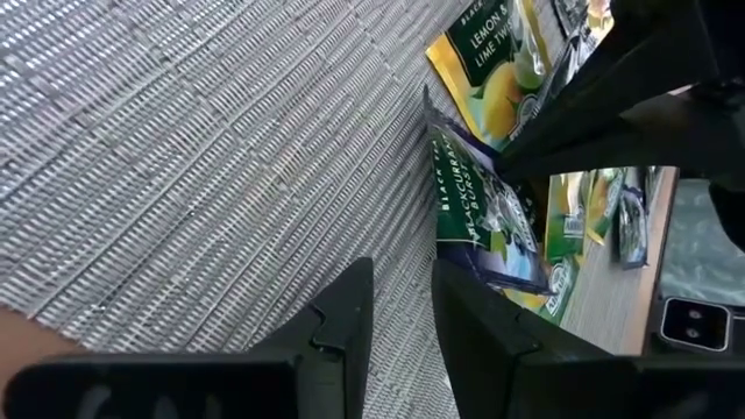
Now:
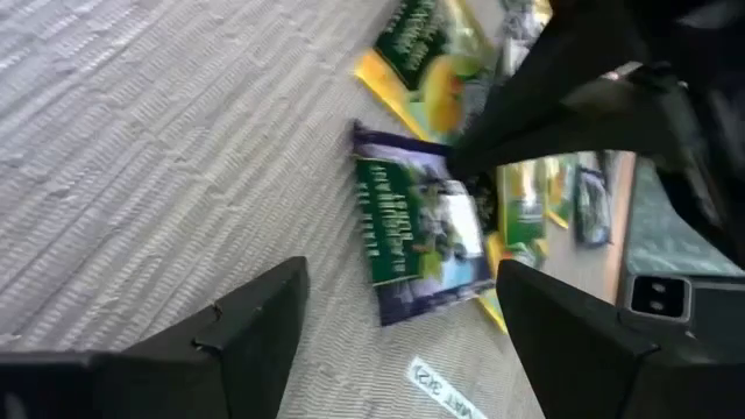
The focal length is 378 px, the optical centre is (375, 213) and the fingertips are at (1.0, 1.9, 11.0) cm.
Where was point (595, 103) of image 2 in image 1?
[657, 116]
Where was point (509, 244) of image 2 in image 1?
[549, 257]
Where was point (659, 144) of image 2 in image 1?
[726, 163]
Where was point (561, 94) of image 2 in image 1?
[624, 105]
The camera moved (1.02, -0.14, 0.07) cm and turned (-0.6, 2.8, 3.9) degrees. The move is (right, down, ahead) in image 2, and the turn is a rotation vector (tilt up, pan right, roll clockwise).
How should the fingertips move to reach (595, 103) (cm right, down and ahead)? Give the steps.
Same point in image 1: (657, 116)
Lens distortion: small
Without the rotation = (657, 116) rotated by (0.6, -2.8, -3.9) degrees = (623, 97)
Disparity in x = 623 − 595 = 28 px
Pixels from centre = 623 − 375 = 248 px
Depth = (focal length × move right − pixels from centre × move ahead) / disparity = (378 × 1.02 − 248 × 0.07) / 28 = (385.56 − 17.36) / 28 = 368.2 / 28 = 13.2 cm
Right of the camera = (x − centre x) × depth / focal length = (595 − 375) × 13.2 / 378 = 7.7 cm
Down from the camera = (y − centre y) × depth / focal length = (103 − 213) × 13.2 / 378 = -3.8 cm
From the fingertips = (right, down, depth) − fingertips = (7.7, -3.8, 13.2) − (1.0, 1.9, 11.0) = (6.7, -5.7, 2.2) cm
If I closed now, would that point be between the fingertips? no
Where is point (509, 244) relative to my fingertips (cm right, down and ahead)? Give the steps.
Same point in image 1: (549, 257)
Lens distortion: small
Without the rotation = (549, 257) rotated by (0.6, -2.8, -3.9) degrees = (529, 241)
Disparity in x = 529 − 509 = 20 px
Pixels from centre = 529 − 375 = 154 px
Depth = (focal length × move right − pixels from centre × move ahead) / disparity = (378 × 1.02 − 154 × 0.07) / 20 = (385.56 − 10.78) / 20 = 374.78 / 20 = 18.7 cm
Right of the camera = (x − centre x) × depth / focal length = (509 − 375) × 18.7 / 378 = 6.6 cm
Down from the camera = (y − centre y) × depth / focal length = (244 − 213) × 18.7 / 378 = 1.5 cm
From the fingertips = (right, down, depth) − fingertips = (6.6, 1.5, 18.7) − (1.0, 1.9, 11.0) = (5.6, -0.4, 7.7) cm
If I closed now, would that point be between the fingertips? no
